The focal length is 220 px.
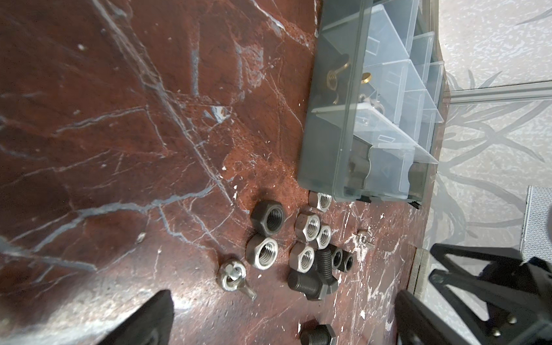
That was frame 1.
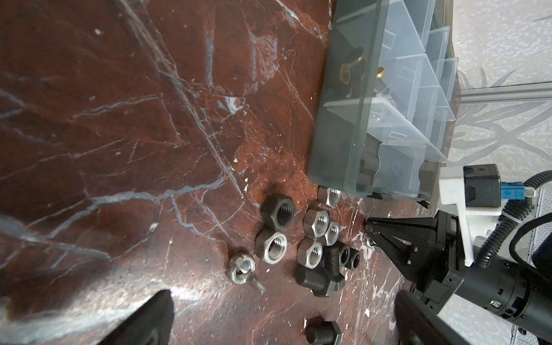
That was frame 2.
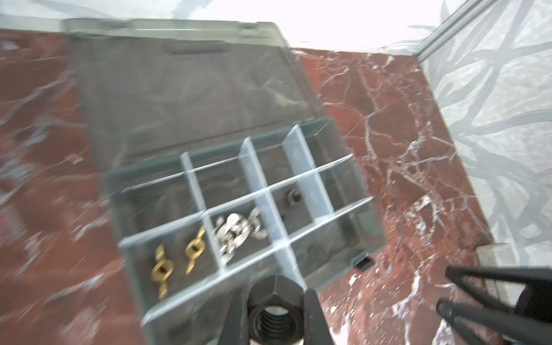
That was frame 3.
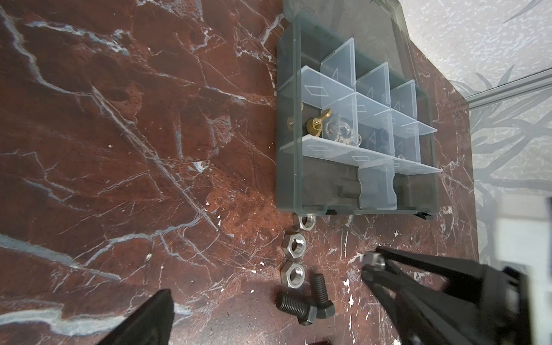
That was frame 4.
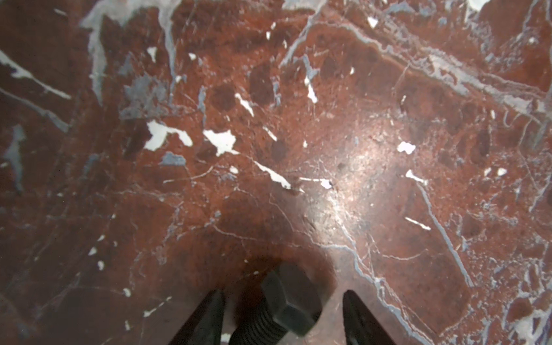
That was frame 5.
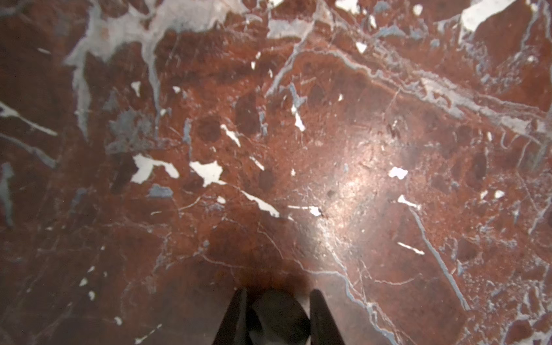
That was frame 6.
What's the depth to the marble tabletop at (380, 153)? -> around 95 mm
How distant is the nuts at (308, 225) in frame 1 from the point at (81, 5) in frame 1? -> around 187 mm
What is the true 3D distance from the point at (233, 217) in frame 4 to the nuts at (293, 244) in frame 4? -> around 77 mm
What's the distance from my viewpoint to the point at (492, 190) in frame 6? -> around 102 mm
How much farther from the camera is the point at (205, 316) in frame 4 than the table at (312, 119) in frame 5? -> 98 mm
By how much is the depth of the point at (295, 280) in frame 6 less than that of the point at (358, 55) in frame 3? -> 385 mm
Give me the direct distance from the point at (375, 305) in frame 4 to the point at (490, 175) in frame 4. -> around 591 mm
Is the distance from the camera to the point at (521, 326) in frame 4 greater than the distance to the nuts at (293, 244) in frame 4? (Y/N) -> N
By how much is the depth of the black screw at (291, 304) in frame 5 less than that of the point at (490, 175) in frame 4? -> 530 mm
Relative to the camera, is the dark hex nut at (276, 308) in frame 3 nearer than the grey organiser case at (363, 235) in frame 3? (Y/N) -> Y
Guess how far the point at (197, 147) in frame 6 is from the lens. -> around 88 mm
